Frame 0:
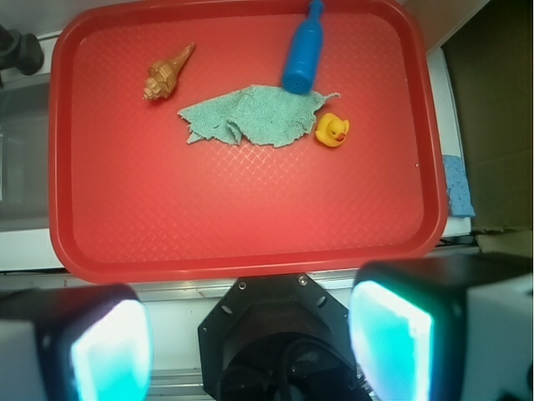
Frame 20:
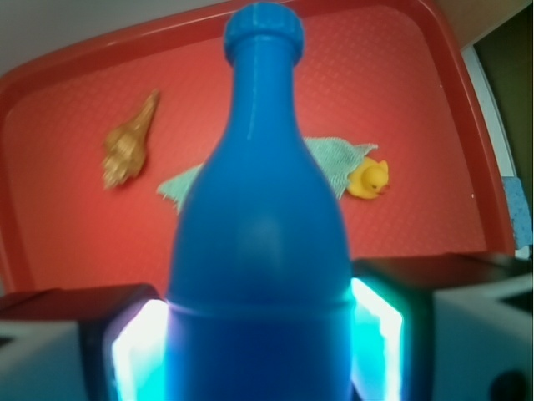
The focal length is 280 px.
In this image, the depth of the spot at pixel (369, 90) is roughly 9 in.
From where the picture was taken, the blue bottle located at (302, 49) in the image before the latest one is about 11 in away.
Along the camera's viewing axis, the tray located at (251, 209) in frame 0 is 11 in out.
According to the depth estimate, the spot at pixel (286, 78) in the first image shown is 11 in from the camera.
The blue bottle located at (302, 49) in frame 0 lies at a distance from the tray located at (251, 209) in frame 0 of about 7 in.
